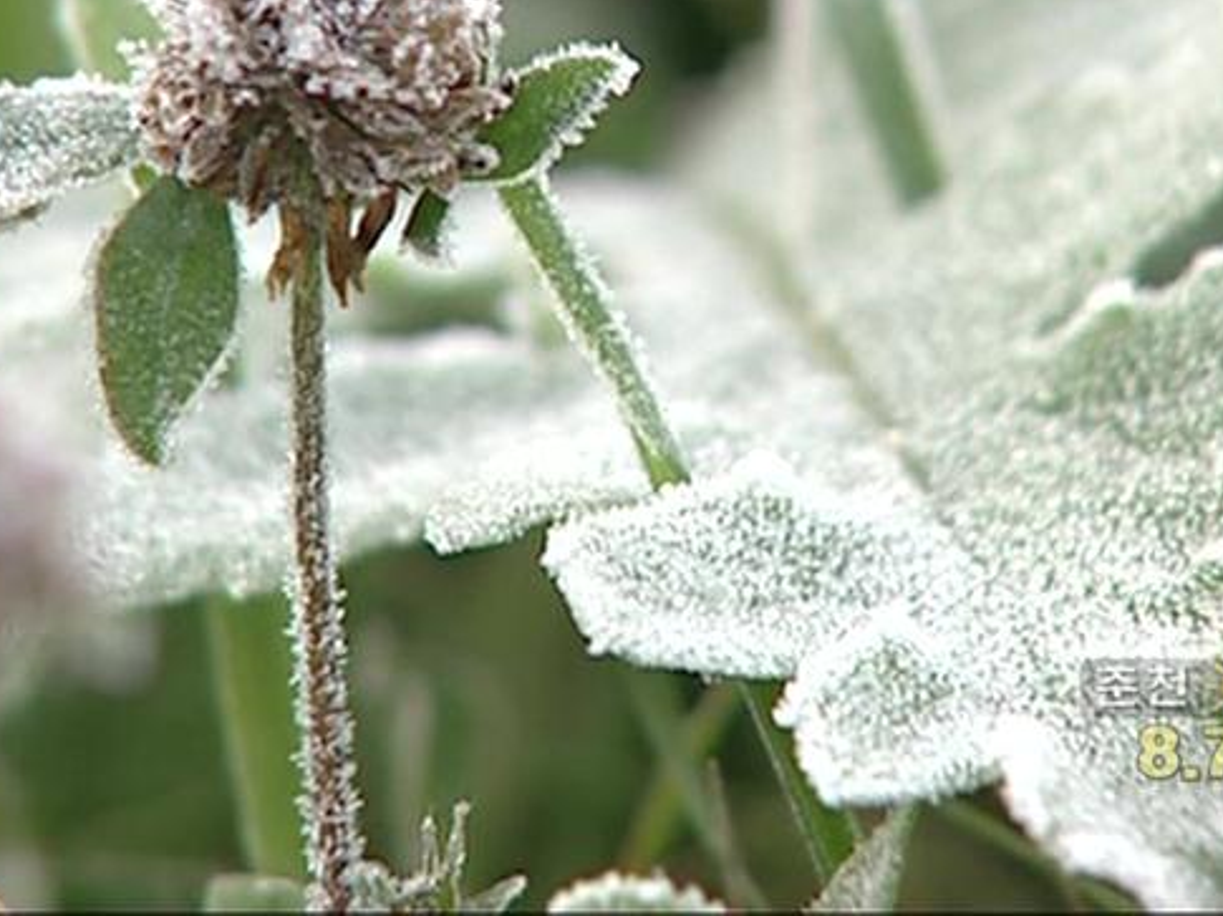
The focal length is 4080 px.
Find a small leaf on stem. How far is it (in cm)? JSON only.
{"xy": [162, 311], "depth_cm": 25.2}
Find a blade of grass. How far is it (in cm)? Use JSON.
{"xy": [656, 460], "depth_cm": 26.3}
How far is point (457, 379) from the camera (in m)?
0.32
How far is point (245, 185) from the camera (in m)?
0.25
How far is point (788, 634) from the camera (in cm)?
24.8
